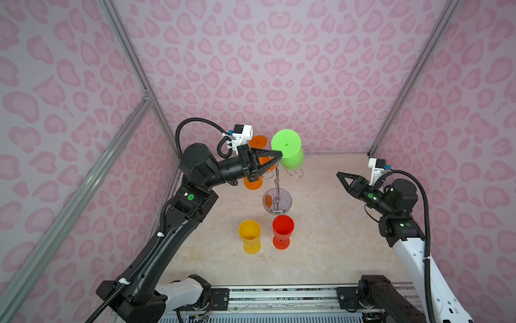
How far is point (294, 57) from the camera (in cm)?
85.7
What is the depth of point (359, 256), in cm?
85.4
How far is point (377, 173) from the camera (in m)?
0.64
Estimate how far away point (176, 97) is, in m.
0.97
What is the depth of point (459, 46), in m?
0.70
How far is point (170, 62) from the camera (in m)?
0.86
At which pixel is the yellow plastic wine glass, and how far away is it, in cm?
(250, 230), 80.8 cm
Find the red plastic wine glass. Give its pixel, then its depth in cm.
(283, 225), 77.1 cm
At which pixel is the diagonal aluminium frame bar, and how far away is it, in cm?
(128, 128), 77.9 cm
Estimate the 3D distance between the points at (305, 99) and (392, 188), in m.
0.62
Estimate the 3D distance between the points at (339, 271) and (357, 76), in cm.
84.7
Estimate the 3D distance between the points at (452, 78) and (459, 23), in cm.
18.4
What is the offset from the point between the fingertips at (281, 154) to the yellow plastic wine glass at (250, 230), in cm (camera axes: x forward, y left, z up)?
30.3, 10.1, -27.9
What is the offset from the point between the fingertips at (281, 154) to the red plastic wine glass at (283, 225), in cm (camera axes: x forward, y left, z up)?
26.7, -2.9, -25.0
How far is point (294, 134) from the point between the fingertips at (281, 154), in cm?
6.0
